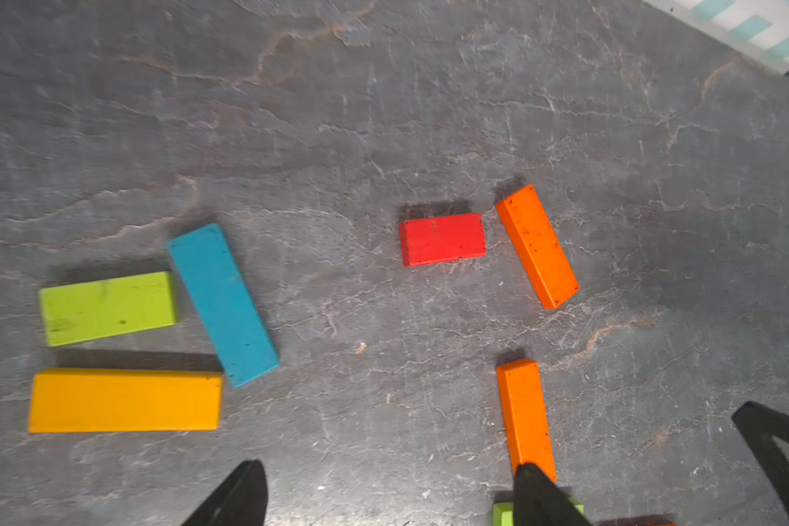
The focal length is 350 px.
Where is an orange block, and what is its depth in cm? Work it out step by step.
Location: (520, 210)
Edges: (512, 194), (564, 301)
Size in the image = √((564 − 512)² + (301 − 194)²) = 119 px
Physical size ≈ 8.9 cm
Distance from the camera = focal length × physical size ÷ size in the image = 350 × 8.9 ÷ 119 = 26.2 cm
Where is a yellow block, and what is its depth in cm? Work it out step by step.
Location: (84, 401)
Edges: (124, 370), (125, 430)
Size in the image = √((125 − 124)² + (430 − 370)²) = 60 px
Physical size ≈ 3.1 cm
Distance from the camera = focal length × physical size ÷ size in the image = 350 × 3.1 ÷ 60 = 18.1 cm
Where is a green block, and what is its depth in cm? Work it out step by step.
Location: (102, 309)
Edges: (103, 280), (111, 335)
Size in the image = √((111 − 103)² + (335 − 280)²) = 56 px
Physical size ≈ 2.9 cm
Distance from the camera = focal length × physical size ÷ size in the image = 350 × 2.9 ÷ 56 = 18.1 cm
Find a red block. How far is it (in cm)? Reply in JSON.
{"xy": [446, 238], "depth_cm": 25.1}
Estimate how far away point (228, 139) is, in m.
0.23
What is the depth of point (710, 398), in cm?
33.8
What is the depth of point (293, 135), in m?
0.24
